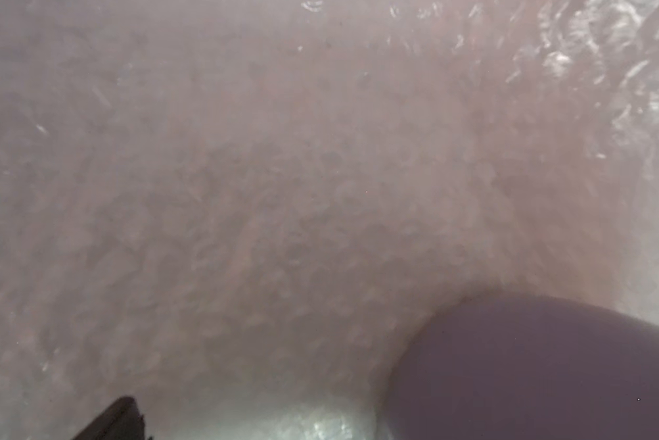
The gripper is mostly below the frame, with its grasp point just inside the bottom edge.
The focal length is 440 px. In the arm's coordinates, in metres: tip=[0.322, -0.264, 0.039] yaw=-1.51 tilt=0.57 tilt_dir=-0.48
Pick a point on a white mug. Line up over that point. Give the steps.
White mug: at (638, 436)
Where the gripper would land: (320, 377)
Offset right in the picture ≈ 0.042 m
Offset up in the picture ≈ 0.008 m (measured in the arm's xy plane; from this camera angle, the point appears below the landing spot)
Picture right, in the arm's axes = (cos(yaw), sin(yaw)) = (cos(-1.51), sin(-1.51)) = (0.061, -0.998)
Picture up, in the arm's axes = (-sin(yaw), cos(yaw)) = (0.998, 0.061)
Move = offset right · picture right + offset up · picture up = 0.042 · (0.061, -0.998) + 0.008 · (0.998, 0.061) = (0.011, -0.041) m
New position = tip + move = (0.322, -0.264) + (0.011, -0.041) = (0.333, -0.305) m
Length of the move = √(0.011² + (-0.041)²) = 0.042 m
Already lined up (within 0.02 m)? 0.042 ≥ 0.02, so no
